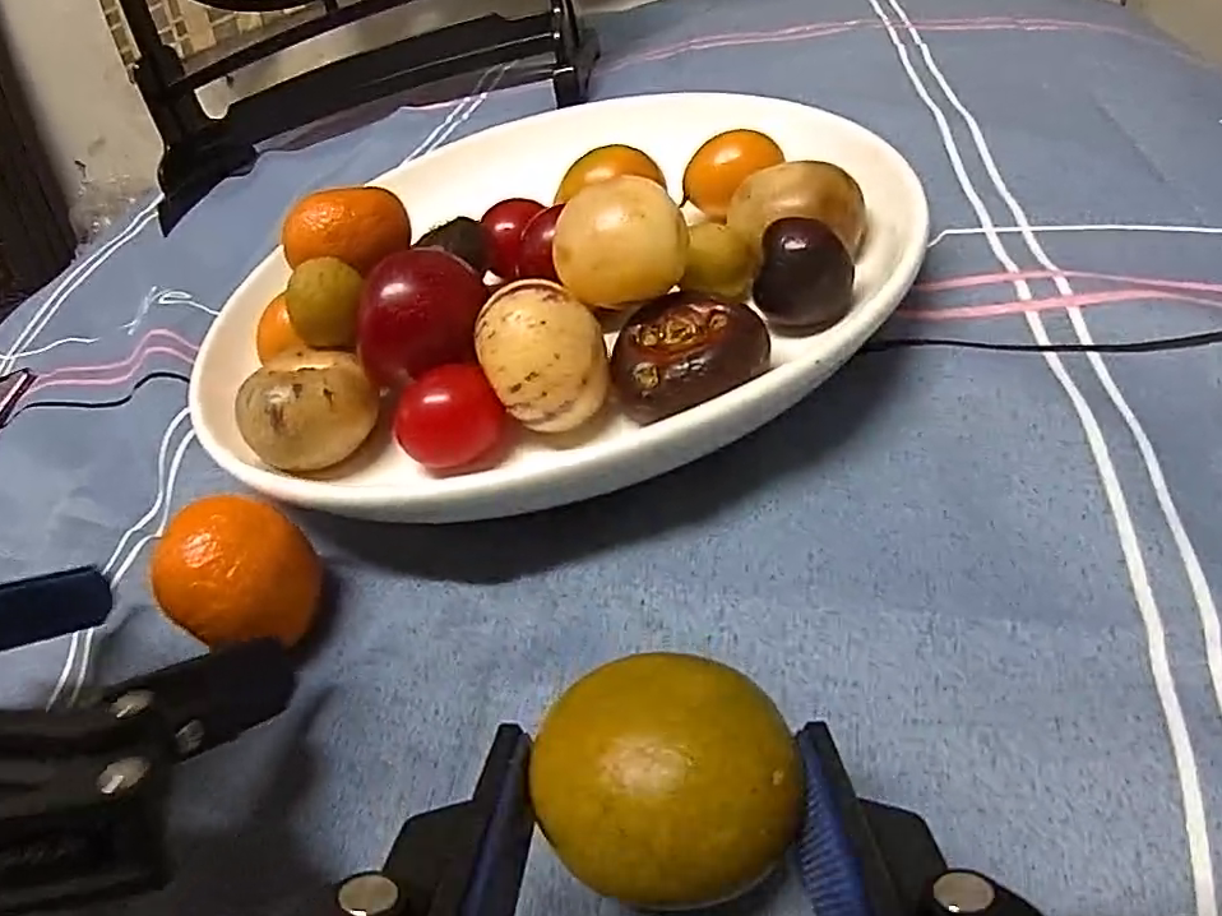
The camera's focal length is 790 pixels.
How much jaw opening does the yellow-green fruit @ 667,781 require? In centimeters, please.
3.9cm

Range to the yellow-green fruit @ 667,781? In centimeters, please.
9.9cm

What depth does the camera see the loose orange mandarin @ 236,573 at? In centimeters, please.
16.2cm

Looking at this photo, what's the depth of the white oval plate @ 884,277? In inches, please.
7.9in

